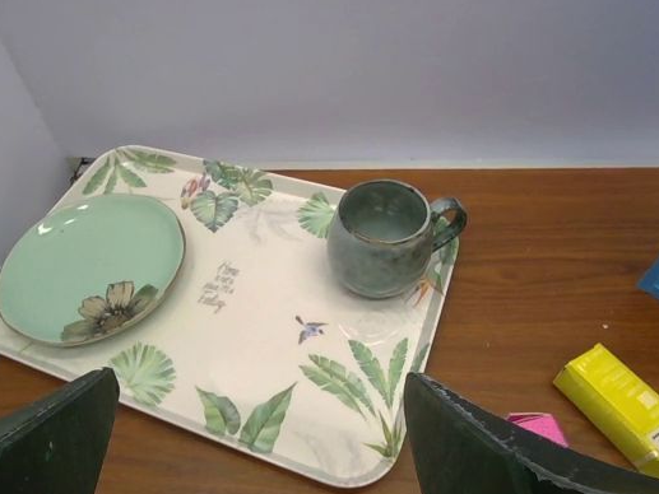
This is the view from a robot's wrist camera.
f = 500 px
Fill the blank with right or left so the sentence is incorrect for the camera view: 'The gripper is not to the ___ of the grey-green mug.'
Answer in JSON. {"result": "left"}
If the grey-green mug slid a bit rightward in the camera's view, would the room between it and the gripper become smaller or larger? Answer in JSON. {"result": "larger"}
